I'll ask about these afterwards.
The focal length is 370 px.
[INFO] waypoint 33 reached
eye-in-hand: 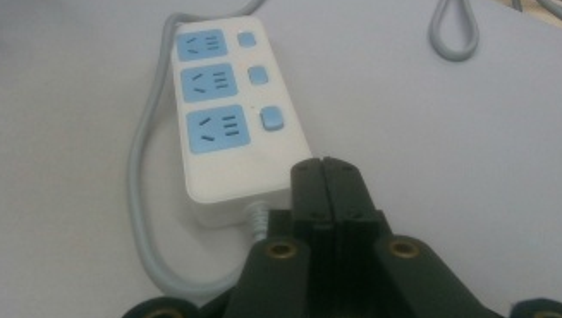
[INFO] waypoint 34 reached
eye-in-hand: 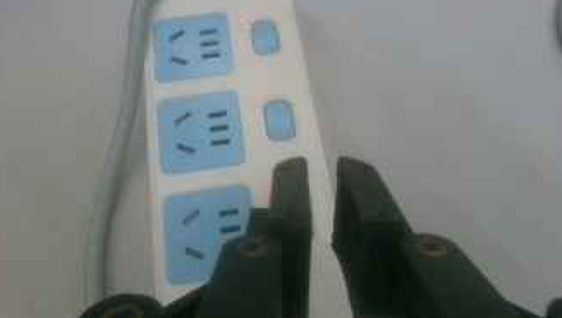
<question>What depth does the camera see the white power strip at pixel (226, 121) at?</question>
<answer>0.154m</answer>
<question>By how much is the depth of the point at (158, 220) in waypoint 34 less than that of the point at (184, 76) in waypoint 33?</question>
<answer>0.106m</answer>
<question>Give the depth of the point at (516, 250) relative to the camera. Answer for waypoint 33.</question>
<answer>0.204m</answer>
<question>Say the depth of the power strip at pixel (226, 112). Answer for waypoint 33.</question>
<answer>0.225m</answer>
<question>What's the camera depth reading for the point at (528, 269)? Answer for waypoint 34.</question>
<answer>0.161m</answer>
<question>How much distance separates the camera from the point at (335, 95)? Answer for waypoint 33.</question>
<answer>0.278m</answer>
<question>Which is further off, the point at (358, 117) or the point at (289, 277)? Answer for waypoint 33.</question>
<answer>the point at (358, 117)</answer>
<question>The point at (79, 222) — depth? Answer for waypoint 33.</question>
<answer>0.212m</answer>
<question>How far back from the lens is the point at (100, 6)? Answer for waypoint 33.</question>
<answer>0.350m</answer>
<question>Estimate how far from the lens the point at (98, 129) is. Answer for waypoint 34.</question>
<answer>0.185m</answer>
